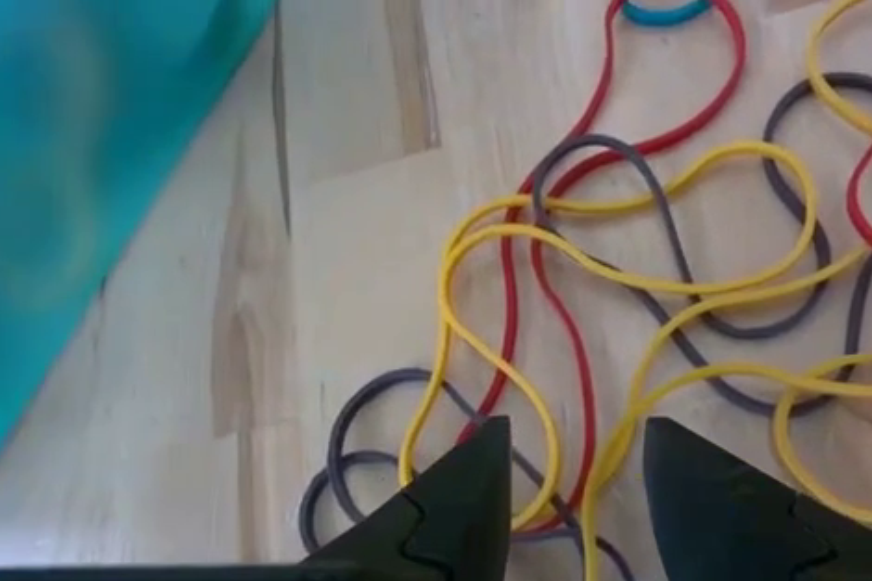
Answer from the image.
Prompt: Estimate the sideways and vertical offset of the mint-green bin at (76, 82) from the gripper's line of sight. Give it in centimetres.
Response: Left: 11.4 centimetres and up: 6.4 centimetres

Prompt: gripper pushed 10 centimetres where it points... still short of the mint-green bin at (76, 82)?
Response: No

